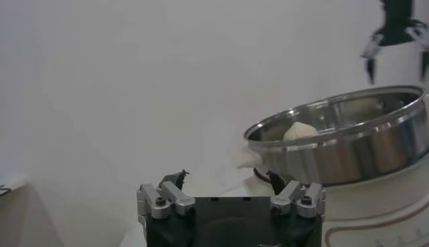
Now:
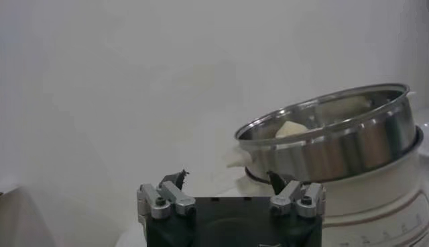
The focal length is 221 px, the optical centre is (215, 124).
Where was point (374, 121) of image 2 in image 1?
[389, 124]
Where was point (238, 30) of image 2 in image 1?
[246, 29]
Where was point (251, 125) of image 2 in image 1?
[259, 125]
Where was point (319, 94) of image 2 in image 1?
[329, 94]
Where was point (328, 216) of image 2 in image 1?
[339, 219]
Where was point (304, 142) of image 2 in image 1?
[316, 145]
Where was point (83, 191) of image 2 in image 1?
[89, 189]
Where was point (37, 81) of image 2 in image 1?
[45, 78]
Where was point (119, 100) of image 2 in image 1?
[126, 98]
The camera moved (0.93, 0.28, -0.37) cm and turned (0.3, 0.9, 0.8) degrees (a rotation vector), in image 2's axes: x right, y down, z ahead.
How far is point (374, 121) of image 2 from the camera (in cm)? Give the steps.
In image 1: (389, 124)
Lens distortion: small
With the camera's turn undone = (389, 124) rotated by (-0.3, -0.9, -0.8) degrees = (383, 123)
Shift in x = 383 − 374 = 9 px, too small to triangulate
Estimated depth ≈ 26.7 cm
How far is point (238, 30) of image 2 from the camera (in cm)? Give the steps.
In image 1: (246, 29)
Lens distortion: small
With the camera's turn undone = (246, 29) rotated by (-0.3, -0.9, -0.8) degrees = (241, 30)
Shift in x = 241 − 238 = 3 px, too small to triangulate
Estimated depth ≈ 67.9 cm
